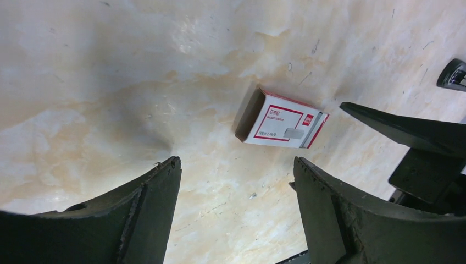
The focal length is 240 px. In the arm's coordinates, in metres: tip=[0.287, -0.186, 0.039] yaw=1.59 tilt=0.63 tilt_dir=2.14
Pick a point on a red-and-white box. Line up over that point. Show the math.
Red-and-white box: at (282, 122)
Where the gripper would land: (215, 140)
Offset right in the image ≈ 0.049 m
Offset up in the image ≈ 0.007 m
Image right, in the arm's axes = (cos(yaw), sin(yaw)) = (cos(1.59), sin(1.59)) = (-0.019, 1.000)
Image up, in the arm's axes = (-sin(yaw), cos(yaw)) = (-1.000, -0.019)
Move = offset right × image right + offset up × image up = 0.049 × (-0.019, 1.000) + 0.007 × (-1.000, -0.019) = (-0.008, 0.049) m
Goal = tip + move = (0.287, -0.186) + (-0.008, 0.049) = (0.279, -0.137) m
Length of the move = √((-0.008)² + 0.049²) = 0.050 m
Lined up before moving (within 0.02 m)? 0.050 ≥ 0.02, so no
